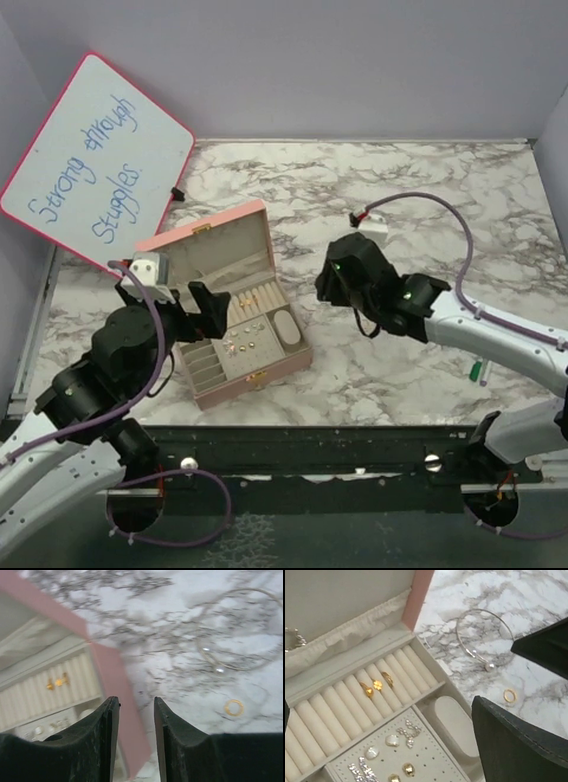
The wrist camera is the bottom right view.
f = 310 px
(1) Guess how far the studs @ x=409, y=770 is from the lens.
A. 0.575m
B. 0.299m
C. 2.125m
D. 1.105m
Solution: B. 0.299m
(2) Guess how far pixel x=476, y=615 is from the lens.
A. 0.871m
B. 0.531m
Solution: B. 0.531m
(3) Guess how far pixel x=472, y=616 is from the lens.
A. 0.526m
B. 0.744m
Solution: A. 0.526m
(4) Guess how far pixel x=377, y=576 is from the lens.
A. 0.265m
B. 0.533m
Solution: A. 0.265m
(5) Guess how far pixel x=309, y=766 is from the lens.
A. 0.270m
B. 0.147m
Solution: A. 0.270m
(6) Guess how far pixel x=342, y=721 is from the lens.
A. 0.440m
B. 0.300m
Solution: B. 0.300m
